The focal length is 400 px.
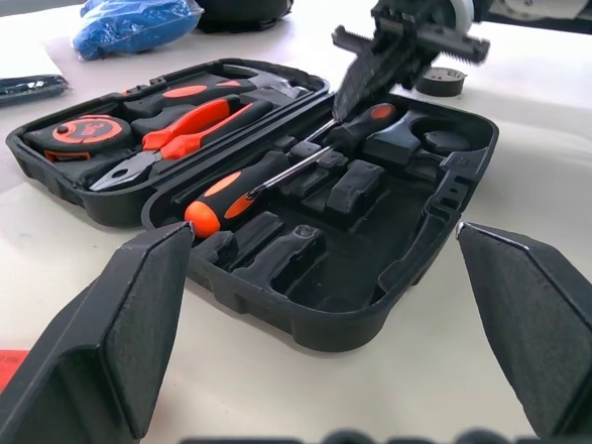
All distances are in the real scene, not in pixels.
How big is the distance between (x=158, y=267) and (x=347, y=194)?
0.529 feet

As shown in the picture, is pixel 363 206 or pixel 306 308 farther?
pixel 363 206

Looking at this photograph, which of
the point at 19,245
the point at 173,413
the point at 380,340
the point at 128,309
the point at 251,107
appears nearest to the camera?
the point at 128,309

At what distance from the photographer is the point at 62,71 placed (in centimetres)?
46.1

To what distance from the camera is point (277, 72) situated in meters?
0.397

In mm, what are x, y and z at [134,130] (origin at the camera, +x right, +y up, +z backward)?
(-119, 67, -292)

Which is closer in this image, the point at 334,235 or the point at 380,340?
the point at 380,340

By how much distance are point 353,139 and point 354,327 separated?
0.517 feet

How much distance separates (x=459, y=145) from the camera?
286 millimetres

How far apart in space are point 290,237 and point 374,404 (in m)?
0.081

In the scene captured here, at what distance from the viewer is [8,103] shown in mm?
385

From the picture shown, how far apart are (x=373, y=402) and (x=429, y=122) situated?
0.229 m

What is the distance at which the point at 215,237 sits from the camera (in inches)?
7.55

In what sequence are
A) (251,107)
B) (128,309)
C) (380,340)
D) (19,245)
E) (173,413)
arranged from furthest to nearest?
(251,107)
(19,245)
(380,340)
(173,413)
(128,309)

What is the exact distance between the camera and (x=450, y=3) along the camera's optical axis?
0.260m

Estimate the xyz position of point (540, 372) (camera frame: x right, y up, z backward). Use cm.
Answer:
(4.3, -2.6, -7.0)

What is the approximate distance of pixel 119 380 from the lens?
0.062 meters

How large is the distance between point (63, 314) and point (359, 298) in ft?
0.450

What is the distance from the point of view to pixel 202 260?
0.175 m

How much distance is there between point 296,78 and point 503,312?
0.344 meters

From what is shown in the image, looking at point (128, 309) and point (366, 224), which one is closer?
point (128, 309)

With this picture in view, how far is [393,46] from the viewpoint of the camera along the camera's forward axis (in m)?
0.272

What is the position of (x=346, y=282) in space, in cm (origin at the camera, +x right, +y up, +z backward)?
(2.4, -2.9, -19.1)
